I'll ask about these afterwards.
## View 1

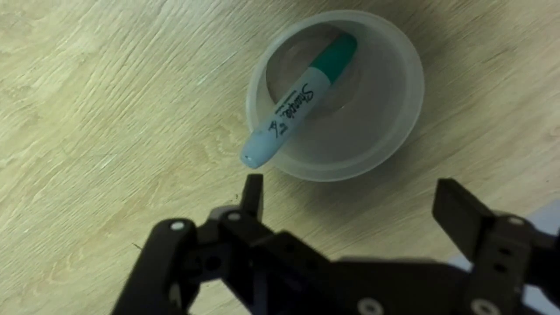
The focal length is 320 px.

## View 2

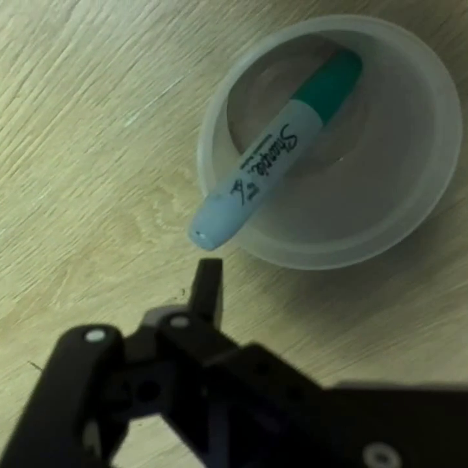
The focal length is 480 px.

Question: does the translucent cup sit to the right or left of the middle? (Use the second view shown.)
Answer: Right

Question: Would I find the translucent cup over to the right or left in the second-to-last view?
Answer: Right

